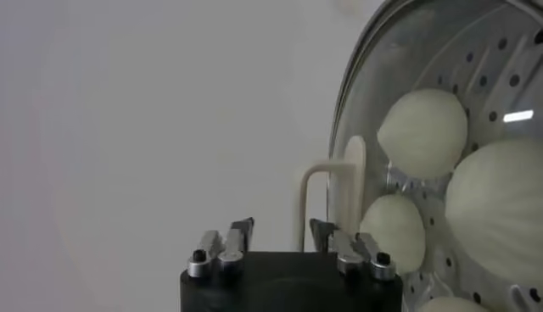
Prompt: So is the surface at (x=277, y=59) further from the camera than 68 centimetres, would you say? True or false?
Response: false

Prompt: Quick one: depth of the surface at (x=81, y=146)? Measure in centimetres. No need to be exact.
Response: 46 centimetres

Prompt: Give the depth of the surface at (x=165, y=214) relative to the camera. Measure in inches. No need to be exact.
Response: 19 inches

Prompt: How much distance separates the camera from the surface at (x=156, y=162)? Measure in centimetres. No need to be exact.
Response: 47 centimetres

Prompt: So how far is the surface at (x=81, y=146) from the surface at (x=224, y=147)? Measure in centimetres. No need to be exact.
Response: 24 centimetres

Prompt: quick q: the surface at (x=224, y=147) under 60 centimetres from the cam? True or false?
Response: true

